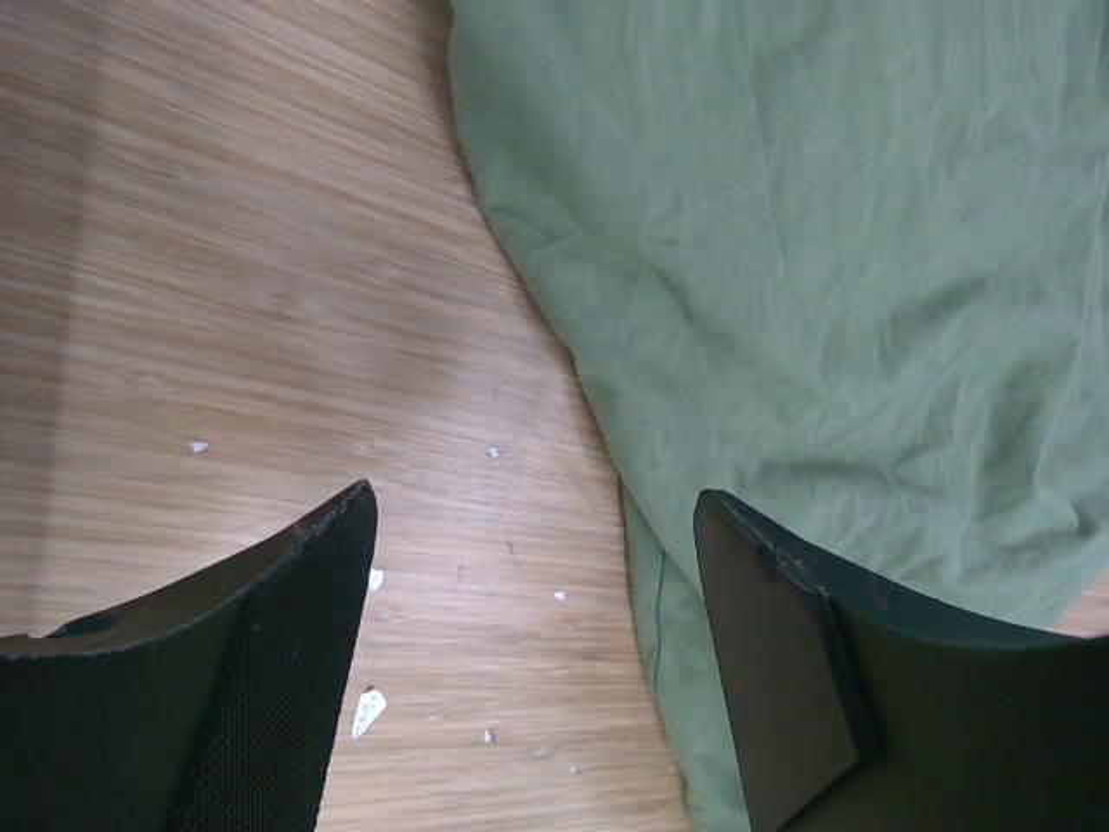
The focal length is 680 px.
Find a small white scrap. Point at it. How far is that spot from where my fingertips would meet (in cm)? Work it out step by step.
Where the fingertips would meet: at (540, 503), depth ≈ 14.9 cm
Small white scrap: at (371, 702), depth ≈ 21.0 cm
Ahead = object depth − fingertip depth = 21.0 − 14.9 = 6.1 cm
Right of the fingertips ≈ -5.4 cm
Down from the fingertips ≈ 7.0 cm
Total distance = √(ahead² + right² + down²) = √(6.1² + (-5.4)² + 7.0²) = 10.7 cm
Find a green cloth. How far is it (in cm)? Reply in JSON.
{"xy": [803, 226], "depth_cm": 24.6}
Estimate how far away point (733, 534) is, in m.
0.125
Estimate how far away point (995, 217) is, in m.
0.296
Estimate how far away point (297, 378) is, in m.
0.178
